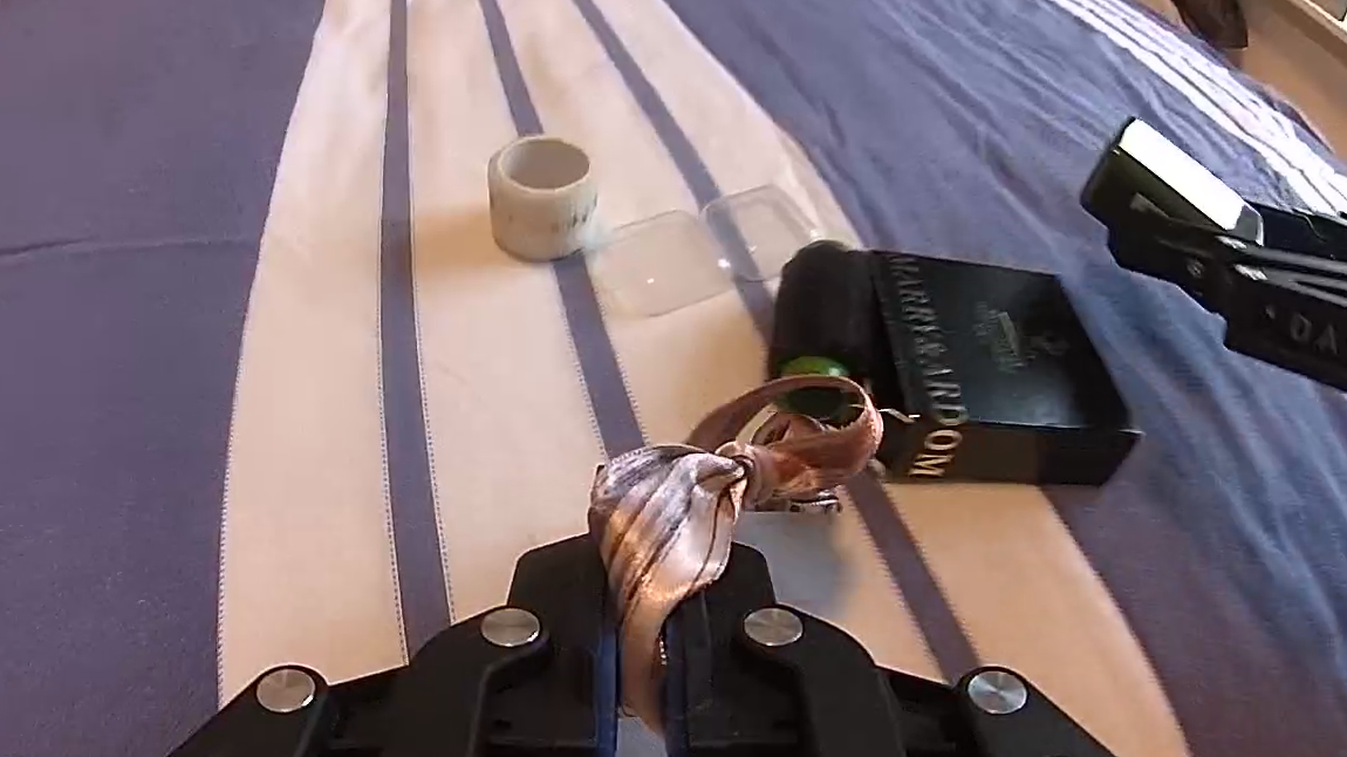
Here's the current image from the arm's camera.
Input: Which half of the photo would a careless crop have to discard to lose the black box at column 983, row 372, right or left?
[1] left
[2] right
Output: 2
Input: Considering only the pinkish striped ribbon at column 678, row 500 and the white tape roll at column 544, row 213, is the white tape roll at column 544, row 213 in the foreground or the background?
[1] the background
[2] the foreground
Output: 1
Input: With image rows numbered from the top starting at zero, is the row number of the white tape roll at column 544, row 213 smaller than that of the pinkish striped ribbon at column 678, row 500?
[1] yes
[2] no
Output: 1
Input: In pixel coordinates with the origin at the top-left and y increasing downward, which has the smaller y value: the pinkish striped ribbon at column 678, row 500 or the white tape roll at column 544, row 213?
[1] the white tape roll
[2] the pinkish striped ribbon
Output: 1
